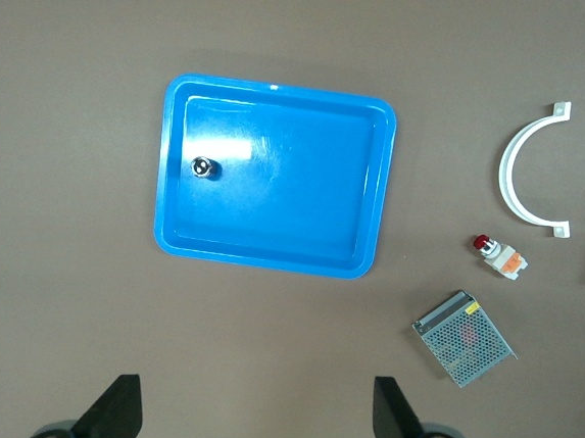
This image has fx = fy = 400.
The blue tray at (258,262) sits 438 millimetres from the gripper's fingertips.
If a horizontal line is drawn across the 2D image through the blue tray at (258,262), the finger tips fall below it.
